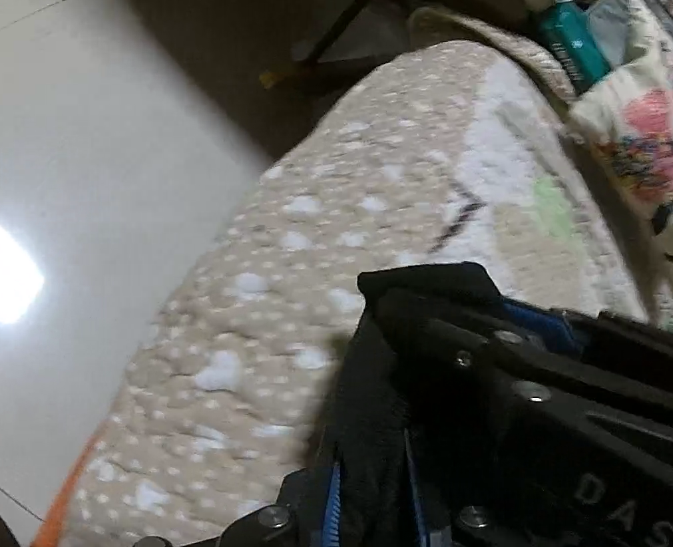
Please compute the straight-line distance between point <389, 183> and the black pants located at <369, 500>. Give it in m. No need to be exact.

Roughly 0.17 m.

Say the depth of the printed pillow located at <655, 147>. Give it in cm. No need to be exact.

Roughly 36 cm.

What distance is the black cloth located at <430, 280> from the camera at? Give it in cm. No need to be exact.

Roughly 14 cm.

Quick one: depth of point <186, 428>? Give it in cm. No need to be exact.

Roughly 13 cm.

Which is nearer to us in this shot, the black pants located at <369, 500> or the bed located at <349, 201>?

The black pants.

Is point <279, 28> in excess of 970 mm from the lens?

No.

